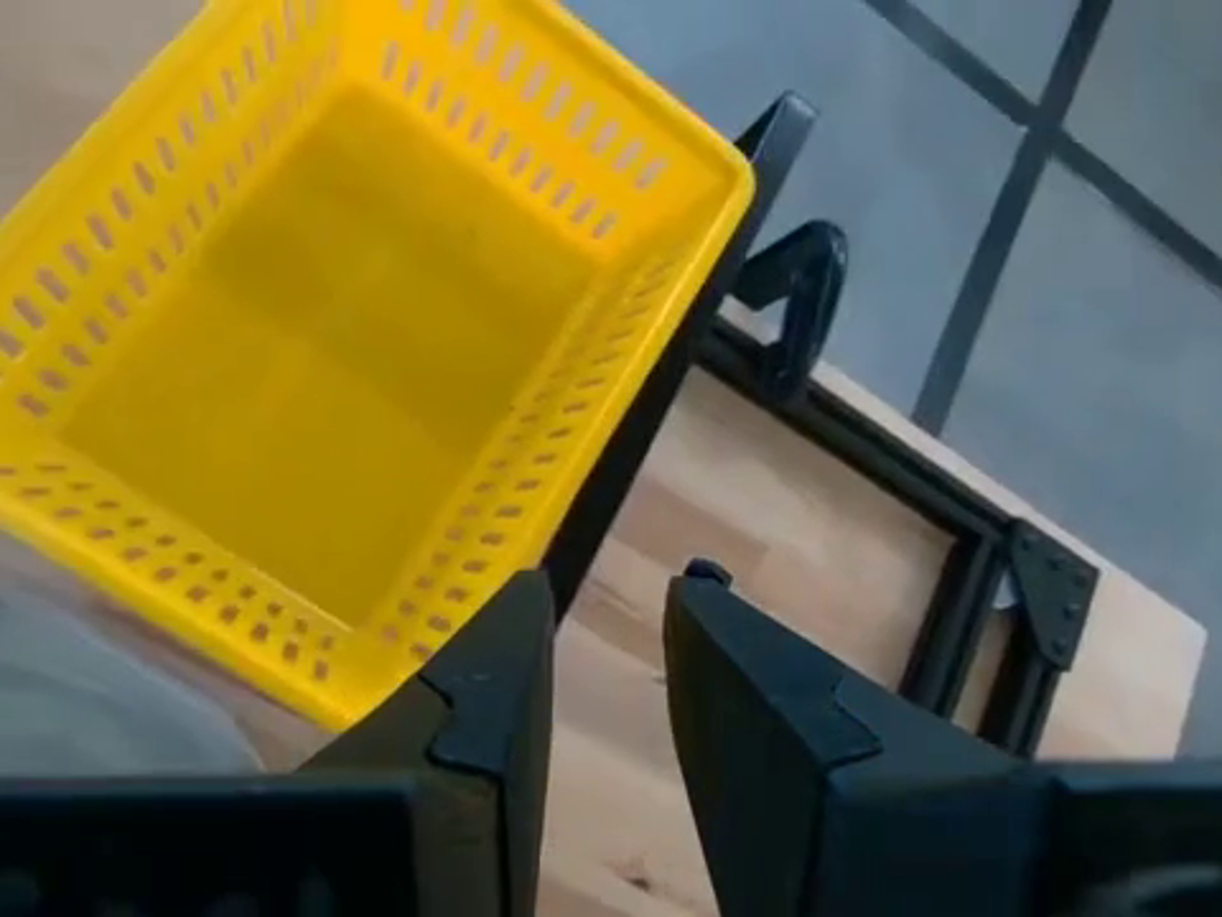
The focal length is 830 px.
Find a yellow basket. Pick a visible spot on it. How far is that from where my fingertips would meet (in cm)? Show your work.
Where the fingertips would meet: at (612, 602), depth ≈ 10.9 cm
Yellow basket: at (268, 370), depth ≈ 20.9 cm
Forward = object depth − fingertip depth = 20.9 − 10.9 = 10.0 cm
Right of the fingertips ≈ -7.8 cm
Down from the fingertips ≈ -4.2 cm
Straight-line distance = √(forward² + right² + down²) = √(10.0² + (-7.8)² + (-4.2)²) = 13.4 cm
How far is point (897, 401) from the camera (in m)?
1.469
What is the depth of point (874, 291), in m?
1.488
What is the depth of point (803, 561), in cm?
41.9
